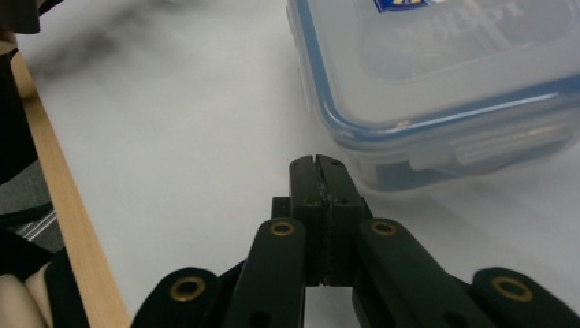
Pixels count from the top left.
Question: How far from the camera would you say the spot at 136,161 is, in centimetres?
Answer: That's 18.0 centimetres.

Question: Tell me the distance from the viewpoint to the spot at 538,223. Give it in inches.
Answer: The camera is 4.0 inches from the spot at 538,223.

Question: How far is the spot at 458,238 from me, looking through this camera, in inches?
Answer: It's about 4.2 inches away.

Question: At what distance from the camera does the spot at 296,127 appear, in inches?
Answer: 6.1 inches, roughly.

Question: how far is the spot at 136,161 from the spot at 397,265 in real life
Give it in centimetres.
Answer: approx 17.0 centimetres

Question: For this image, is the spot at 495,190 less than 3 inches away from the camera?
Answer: no

